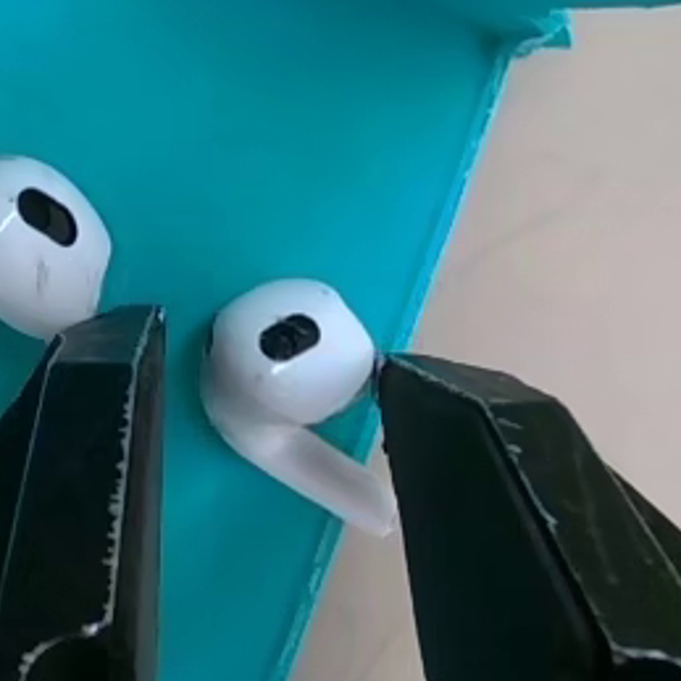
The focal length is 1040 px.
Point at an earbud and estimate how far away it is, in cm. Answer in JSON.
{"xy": [293, 358], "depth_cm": 10.6}
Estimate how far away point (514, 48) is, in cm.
11.8
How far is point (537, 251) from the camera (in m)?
0.128
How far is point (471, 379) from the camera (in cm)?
8.8
